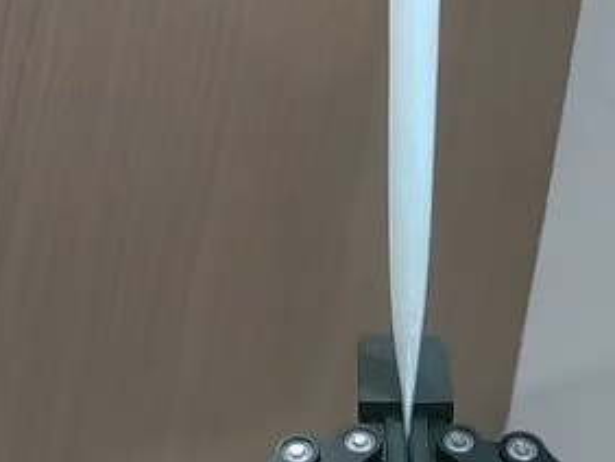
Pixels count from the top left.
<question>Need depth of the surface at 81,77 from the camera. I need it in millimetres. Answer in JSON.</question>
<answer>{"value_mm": 351}</answer>
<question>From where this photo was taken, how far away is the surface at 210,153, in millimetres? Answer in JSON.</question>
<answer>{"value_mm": 412}</answer>
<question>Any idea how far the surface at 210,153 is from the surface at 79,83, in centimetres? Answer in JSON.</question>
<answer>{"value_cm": 8.0}</answer>
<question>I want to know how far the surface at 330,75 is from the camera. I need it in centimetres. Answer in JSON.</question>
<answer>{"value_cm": 45.3}</answer>
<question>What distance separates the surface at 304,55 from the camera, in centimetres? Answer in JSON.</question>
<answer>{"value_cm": 43.8}</answer>
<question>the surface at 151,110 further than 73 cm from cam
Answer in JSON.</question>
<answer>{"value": false}</answer>
